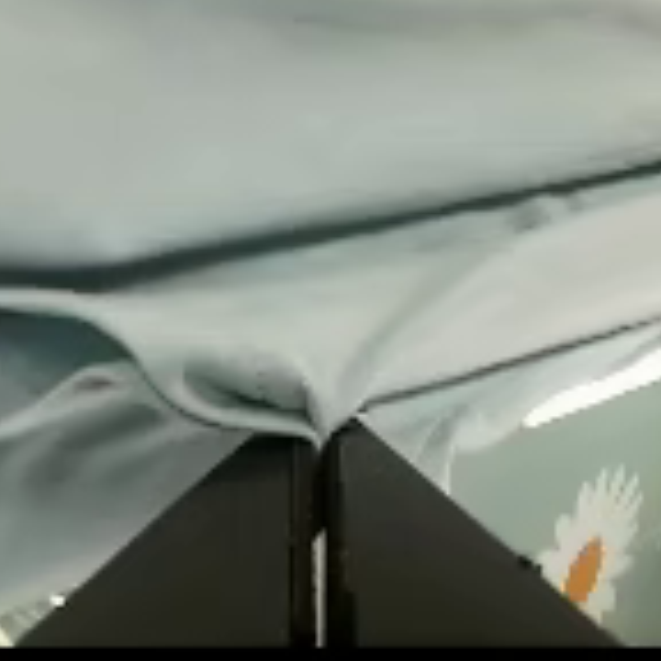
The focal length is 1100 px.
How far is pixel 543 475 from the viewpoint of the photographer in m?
0.501

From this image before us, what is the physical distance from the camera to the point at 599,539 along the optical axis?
1.885ft

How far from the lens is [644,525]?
61.9cm

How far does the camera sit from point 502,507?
0.480 metres

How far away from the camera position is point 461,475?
1.460 ft

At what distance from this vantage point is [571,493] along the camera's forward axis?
530 mm

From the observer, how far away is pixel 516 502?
0.488 m
